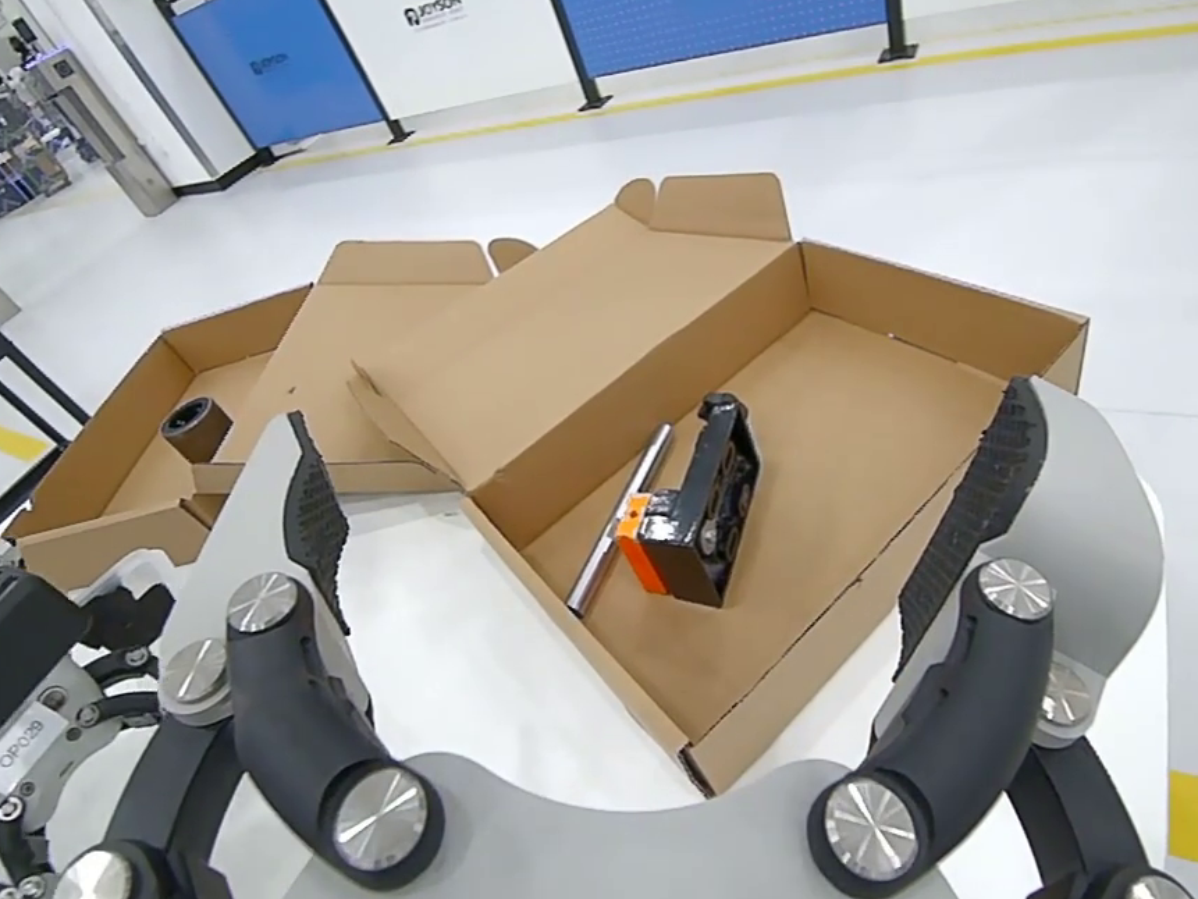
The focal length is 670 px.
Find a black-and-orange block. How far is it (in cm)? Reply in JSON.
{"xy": [704, 504], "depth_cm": 36.2}
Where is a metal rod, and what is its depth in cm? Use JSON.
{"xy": [596, 567], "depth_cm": 41.6}
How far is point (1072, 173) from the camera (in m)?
1.643
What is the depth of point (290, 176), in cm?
390.8
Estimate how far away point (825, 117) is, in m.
2.276
